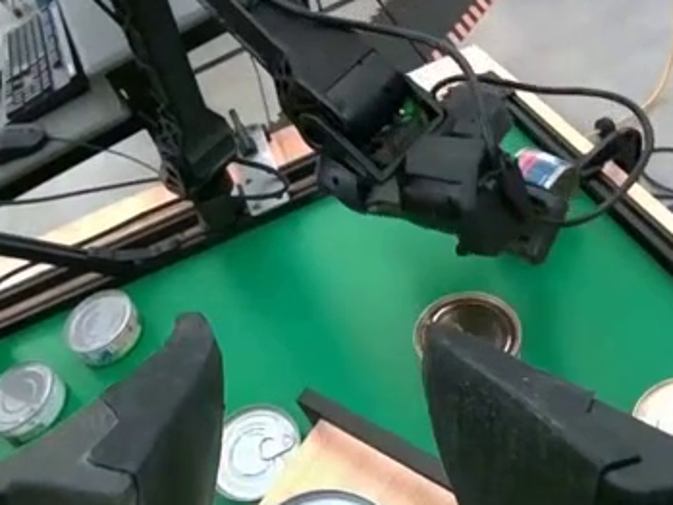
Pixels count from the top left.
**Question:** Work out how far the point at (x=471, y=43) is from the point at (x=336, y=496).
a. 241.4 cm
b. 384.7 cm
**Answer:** a

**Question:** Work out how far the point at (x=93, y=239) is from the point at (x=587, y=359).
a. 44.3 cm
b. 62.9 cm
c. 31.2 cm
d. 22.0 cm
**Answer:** b

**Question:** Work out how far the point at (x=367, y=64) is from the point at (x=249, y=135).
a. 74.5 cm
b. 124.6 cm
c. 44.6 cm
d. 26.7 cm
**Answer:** c

